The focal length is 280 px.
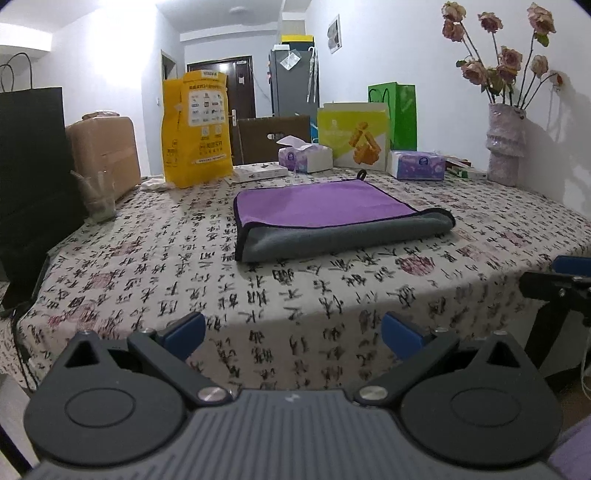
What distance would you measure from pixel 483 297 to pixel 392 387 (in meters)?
0.272

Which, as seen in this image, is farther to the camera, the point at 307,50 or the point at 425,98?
the point at 307,50

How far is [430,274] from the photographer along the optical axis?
0.878 feet

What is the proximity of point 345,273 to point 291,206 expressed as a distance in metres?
0.214

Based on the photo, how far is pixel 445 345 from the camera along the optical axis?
0.079 meters

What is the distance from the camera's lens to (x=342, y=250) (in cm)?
32.8

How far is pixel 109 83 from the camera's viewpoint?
6.909ft

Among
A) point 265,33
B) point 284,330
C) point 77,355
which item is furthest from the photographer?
point 265,33

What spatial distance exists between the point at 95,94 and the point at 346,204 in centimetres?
323.8

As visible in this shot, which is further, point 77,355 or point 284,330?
point 284,330

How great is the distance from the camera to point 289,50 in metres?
2.756

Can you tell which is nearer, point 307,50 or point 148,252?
point 148,252

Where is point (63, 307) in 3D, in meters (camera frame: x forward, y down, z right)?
(0.233, 0.071, -0.271)

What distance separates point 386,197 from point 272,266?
29.7 centimetres

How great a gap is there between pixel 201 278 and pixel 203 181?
508 mm

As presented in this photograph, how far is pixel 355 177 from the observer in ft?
2.237

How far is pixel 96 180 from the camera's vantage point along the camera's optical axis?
18.76 inches

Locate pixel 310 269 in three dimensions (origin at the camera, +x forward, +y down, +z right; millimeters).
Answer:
(294, 24, 17)

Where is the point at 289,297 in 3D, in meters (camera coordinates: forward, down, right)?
(0.252, 0.047, -0.005)

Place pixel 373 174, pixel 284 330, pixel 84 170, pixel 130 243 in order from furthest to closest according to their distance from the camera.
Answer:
pixel 373 174 → pixel 84 170 → pixel 130 243 → pixel 284 330

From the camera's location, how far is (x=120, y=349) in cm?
7.7

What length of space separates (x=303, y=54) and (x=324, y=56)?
1.271ft

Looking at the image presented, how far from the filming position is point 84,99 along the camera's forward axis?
81.91 inches
